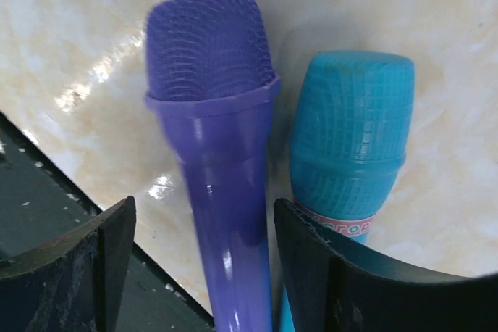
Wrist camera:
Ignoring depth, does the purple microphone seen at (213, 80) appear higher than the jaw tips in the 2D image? yes
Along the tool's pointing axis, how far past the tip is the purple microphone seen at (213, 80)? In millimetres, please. 6
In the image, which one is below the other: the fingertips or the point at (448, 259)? the point at (448, 259)
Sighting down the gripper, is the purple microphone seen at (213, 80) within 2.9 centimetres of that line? no
